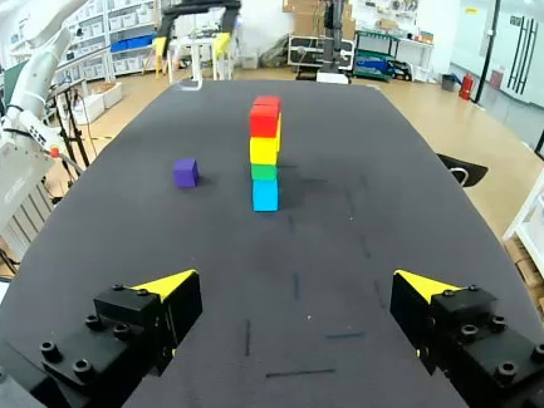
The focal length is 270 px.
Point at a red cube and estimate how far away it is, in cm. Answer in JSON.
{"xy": [263, 114], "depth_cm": 29.0}
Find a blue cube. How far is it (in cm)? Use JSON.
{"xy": [265, 190], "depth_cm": 32.3}
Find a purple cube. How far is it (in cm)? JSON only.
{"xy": [185, 171], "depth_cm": 34.2}
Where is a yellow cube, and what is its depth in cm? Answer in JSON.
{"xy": [263, 147], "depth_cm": 30.2}
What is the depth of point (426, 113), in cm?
305.0
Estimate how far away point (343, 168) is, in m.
0.43
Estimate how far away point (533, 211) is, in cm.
117.6
